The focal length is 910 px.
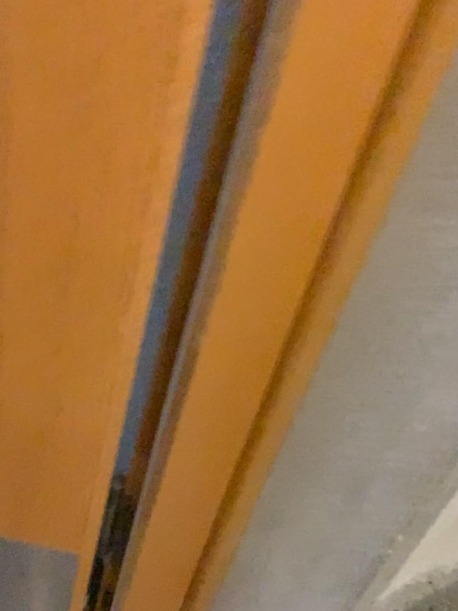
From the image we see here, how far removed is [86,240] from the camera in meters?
0.71

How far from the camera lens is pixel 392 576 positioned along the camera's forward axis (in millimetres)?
1034

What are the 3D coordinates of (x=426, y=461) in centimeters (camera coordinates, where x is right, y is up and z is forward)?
(19, -15, 88)

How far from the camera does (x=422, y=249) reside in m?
0.76

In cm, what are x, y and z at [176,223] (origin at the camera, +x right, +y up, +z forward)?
(-4, 7, 73)

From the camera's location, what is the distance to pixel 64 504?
0.97 m

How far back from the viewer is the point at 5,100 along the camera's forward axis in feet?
2.03

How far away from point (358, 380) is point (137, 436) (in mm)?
249

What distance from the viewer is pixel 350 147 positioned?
2.34ft

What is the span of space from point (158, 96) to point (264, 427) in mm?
469

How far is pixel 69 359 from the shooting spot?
81cm

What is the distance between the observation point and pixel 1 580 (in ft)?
3.64

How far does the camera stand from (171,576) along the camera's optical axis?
3.88 ft

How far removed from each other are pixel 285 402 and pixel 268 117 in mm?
390

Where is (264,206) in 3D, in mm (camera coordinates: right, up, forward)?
(28, 77, 713)
